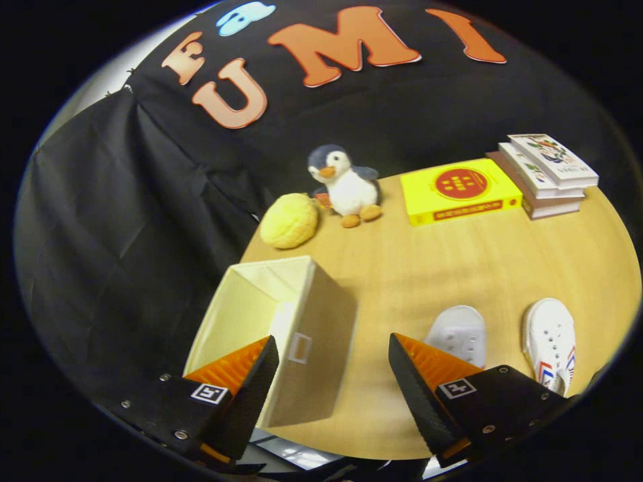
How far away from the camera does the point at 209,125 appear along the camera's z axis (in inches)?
27.95

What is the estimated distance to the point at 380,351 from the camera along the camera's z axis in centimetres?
29.3

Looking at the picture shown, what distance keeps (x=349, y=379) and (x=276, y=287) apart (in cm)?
23.0

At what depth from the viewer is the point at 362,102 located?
51.7cm

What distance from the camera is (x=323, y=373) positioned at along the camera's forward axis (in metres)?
0.250

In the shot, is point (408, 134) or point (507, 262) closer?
point (507, 262)

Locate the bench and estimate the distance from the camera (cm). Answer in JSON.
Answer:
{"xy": [429, 267], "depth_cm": 35.8}

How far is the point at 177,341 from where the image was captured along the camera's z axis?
72.4cm

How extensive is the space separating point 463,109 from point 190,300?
133.3 centimetres

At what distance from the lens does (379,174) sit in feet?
2.340

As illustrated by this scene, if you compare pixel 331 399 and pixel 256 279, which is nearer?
pixel 331 399

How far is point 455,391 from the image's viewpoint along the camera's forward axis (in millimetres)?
54

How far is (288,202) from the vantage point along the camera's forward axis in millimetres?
562

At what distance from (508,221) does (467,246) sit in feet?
0.396

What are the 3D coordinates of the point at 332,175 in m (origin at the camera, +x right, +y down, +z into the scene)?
(0.024, -0.167, 0.470)

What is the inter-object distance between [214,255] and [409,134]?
3.415ft

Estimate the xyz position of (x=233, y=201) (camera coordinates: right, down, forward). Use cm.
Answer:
(-42.7, -22.0, 99.3)

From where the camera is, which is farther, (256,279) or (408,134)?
(408,134)
